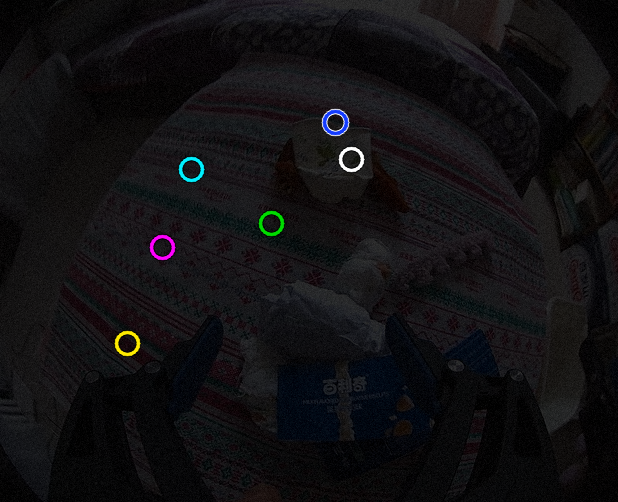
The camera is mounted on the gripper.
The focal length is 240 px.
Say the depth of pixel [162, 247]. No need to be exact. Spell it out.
Eight inches.
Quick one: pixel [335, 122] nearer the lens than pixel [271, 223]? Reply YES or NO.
NO.
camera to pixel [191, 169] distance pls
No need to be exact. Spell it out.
Nine inches.
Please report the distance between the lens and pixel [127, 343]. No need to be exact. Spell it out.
Six inches.
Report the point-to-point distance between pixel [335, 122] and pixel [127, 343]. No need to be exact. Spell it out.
Thirteen inches.
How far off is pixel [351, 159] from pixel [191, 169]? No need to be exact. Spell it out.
Seven inches.
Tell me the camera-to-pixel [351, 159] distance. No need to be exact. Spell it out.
Nine inches.
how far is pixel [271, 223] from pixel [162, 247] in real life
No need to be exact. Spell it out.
Four inches.
